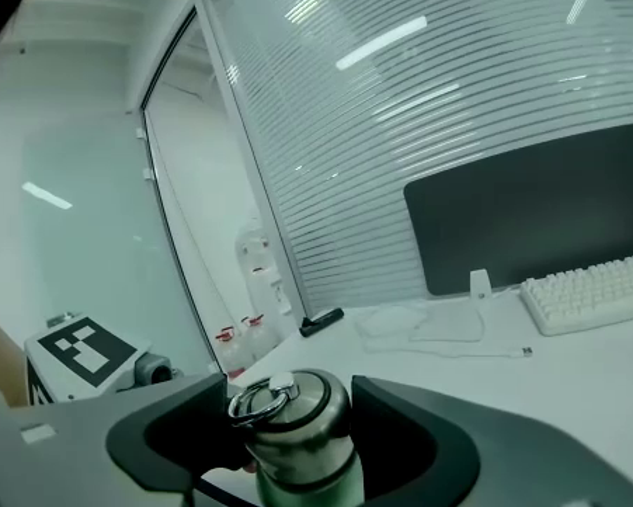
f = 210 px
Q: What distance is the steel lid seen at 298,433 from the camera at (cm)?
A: Close to 6.6 centimetres.
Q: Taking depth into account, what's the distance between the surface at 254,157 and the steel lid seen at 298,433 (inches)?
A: approx 27.9 inches
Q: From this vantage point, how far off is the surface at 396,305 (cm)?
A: 48.0 centimetres from the camera.
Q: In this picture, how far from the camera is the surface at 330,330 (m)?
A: Its depth is about 0.454 metres.
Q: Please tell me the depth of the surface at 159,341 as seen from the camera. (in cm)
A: It's 98.2 centimetres away.
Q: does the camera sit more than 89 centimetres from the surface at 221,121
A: Yep
